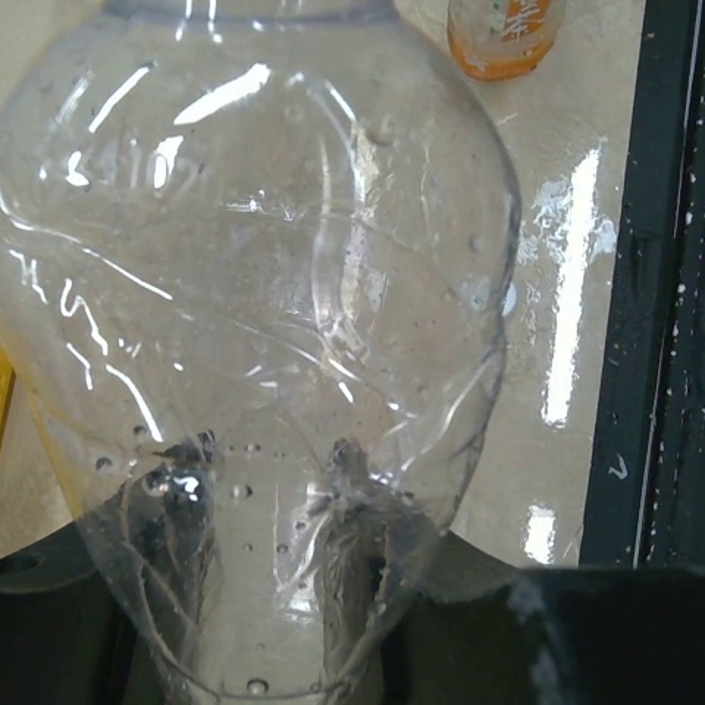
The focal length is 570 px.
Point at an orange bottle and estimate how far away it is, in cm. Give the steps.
Location: (498, 37)
Endpoints: (450, 40), (554, 40)
Apparent span = 554 - 450 = 104 px
Real span ≈ 5.8 cm
Distance from the camera = focal length × real span / apparent span = 570 × 5.8 / 104 = 31.8 cm
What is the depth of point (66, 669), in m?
0.056
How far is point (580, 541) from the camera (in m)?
0.336
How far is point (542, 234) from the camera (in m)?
0.351
